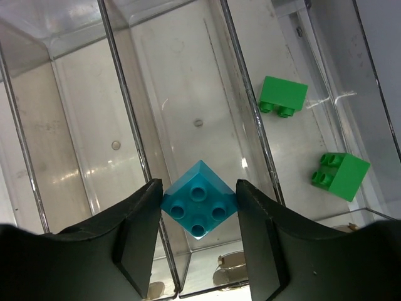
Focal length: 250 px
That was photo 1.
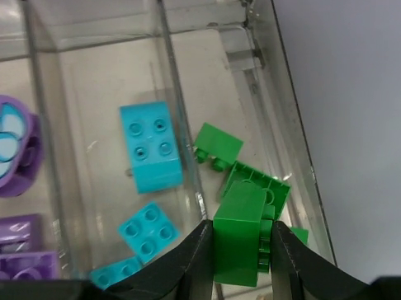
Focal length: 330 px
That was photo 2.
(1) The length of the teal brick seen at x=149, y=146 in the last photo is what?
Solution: 2.3 in.
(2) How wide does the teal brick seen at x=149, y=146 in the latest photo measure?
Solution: 1.3 in.
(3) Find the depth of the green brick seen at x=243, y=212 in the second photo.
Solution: 5.3 in.
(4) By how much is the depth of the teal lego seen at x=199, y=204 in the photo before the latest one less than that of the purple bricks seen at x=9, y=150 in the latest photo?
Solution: 2.4 in.
